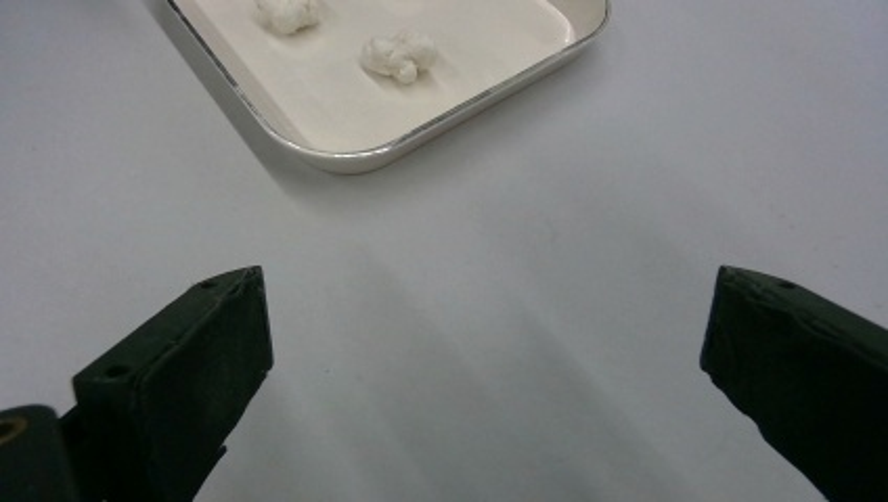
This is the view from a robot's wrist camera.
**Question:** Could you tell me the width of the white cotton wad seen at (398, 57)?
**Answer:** 25 millimetres.

